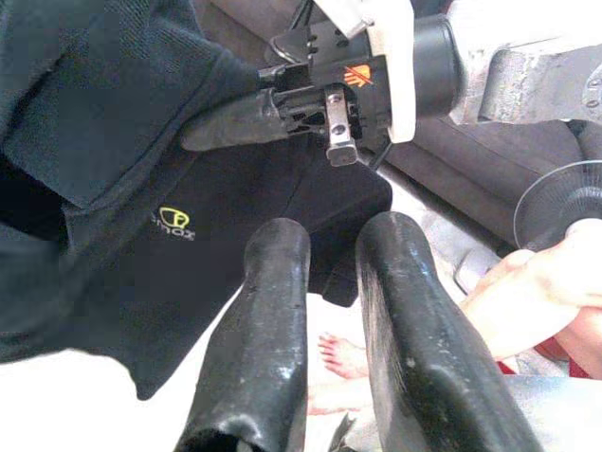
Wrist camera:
The depth at pixel (212, 78) is 174 millimeters.
From the camera's viewpoint, the closer of pixel (492, 273) and pixel (406, 47) is pixel (406, 47).
From where the picture was taken, pixel (498, 57) is about 156 millimeters away.
Seen from the camera, pixel (510, 77) lies at a depth of 155 millimeters.
Pixel (260, 258) lies at roughly 83 millimeters from the camera.
Measured from the camera, pixel (52, 51) is 141 millimeters away.
